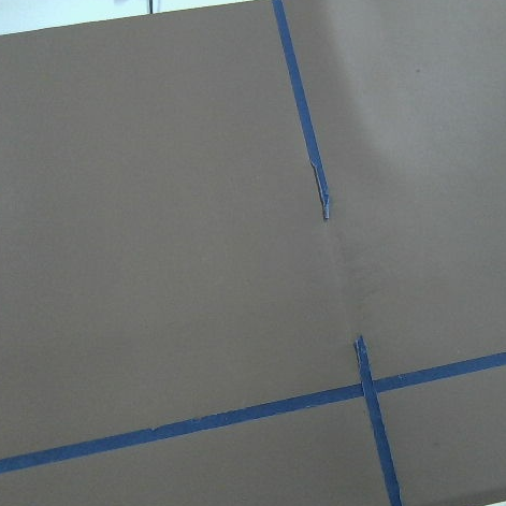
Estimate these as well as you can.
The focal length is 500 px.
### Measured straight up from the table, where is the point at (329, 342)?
0.0 centimetres.

